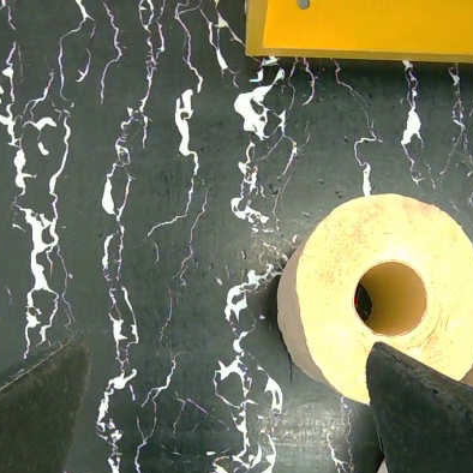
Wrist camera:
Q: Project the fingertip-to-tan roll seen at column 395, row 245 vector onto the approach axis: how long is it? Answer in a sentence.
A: The tan roll seen at column 395, row 245 lies ahead of the gripper tips, along the gripper axis, by 100 millimeters.
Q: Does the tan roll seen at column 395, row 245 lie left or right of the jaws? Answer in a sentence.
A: Measured against the claw, the tan roll seen at column 395, row 245 lies right.
